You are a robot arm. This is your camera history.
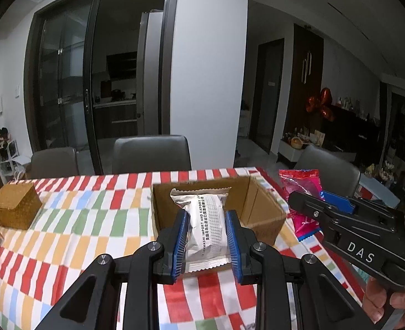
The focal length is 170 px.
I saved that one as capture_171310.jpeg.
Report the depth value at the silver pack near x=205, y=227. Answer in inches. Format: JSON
{"value_in": 4.4}

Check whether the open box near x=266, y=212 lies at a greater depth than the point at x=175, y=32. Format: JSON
{"value": false}

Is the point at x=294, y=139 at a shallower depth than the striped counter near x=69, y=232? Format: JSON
{"value": false}

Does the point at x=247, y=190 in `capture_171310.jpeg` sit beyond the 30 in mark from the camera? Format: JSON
{"value": false}

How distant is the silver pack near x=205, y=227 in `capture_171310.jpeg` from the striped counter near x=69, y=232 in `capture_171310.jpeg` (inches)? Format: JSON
{"value_in": 18.7}

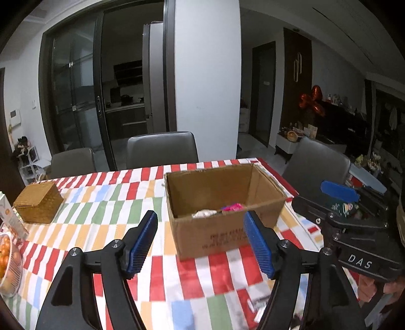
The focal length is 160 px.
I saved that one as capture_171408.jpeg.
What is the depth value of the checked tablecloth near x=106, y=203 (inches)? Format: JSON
{"value_in": 18.4}

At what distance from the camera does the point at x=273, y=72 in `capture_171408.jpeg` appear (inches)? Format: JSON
{"value_in": 84.8}

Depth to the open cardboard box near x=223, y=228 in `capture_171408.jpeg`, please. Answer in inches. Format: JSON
{"value_in": 10.5}

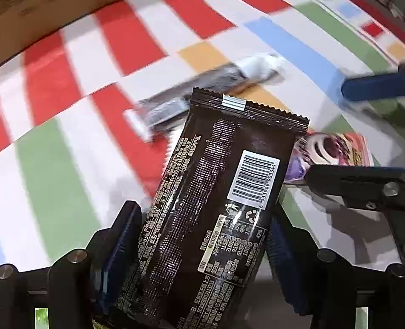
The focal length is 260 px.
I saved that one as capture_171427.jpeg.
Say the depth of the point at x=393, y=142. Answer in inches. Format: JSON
{"value_in": 6.1}

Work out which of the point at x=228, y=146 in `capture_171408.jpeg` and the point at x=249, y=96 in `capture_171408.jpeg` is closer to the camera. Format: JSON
{"value": "point at x=228, y=146 in `capture_171408.jpeg`"}

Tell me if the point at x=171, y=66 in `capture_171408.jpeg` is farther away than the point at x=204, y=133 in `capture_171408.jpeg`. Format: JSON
{"value": false}

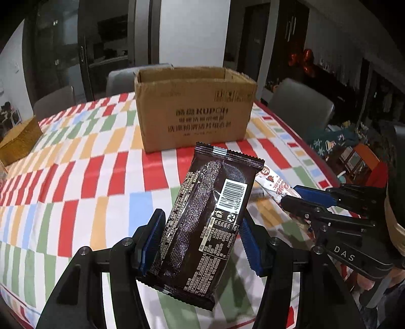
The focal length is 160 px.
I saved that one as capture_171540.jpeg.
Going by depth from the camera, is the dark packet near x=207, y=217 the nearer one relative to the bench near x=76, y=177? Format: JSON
{"value": true}

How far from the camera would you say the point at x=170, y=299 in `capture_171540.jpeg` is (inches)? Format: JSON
{"value_in": 5.5}

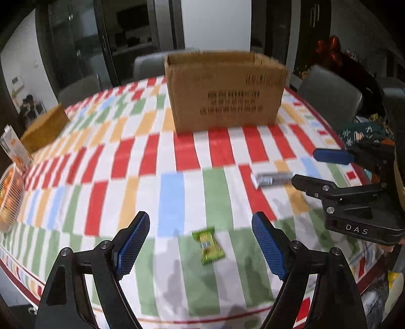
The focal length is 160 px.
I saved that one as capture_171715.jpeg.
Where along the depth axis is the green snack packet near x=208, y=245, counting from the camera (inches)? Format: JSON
{"value_in": 7.0}

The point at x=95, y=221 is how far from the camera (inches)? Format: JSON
{"value_in": 8.3}

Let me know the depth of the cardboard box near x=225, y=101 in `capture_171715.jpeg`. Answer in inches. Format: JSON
{"value_in": 10.5}

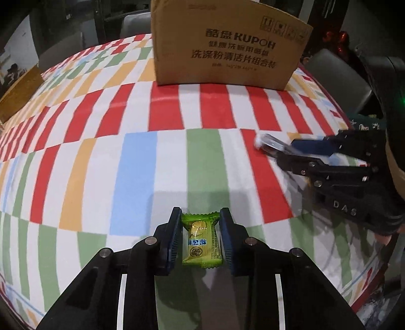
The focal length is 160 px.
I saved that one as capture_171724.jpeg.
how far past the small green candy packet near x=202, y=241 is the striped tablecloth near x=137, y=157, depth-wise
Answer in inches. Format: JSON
{"value_in": 1.8}

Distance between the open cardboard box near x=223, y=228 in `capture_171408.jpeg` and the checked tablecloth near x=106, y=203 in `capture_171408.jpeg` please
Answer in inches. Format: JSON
{"value_in": 16.6}

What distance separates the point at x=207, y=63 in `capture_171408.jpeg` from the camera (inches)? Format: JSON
{"value_in": 43.0}

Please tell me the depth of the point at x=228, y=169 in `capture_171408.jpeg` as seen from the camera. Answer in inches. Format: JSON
{"value_in": 15.0}

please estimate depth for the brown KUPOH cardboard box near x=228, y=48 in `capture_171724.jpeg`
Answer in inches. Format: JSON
{"value_in": 6.3}

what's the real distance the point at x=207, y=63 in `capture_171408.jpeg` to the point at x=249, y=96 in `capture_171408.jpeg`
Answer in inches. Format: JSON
{"value_in": 97.7}

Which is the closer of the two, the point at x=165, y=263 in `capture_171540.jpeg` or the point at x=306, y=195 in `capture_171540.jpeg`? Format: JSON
{"value": "point at x=165, y=263 in `capture_171540.jpeg`"}

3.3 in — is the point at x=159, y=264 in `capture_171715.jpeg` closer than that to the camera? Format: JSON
{"value": false}

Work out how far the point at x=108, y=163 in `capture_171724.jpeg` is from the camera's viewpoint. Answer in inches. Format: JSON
{"value_in": 5.6}

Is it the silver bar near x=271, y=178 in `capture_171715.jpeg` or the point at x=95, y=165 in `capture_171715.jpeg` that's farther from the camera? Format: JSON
{"value": "point at x=95, y=165 in `capture_171715.jpeg`"}

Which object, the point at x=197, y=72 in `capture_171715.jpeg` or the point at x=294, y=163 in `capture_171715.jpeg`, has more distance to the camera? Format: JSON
{"value": "point at x=294, y=163 in `capture_171715.jpeg`"}

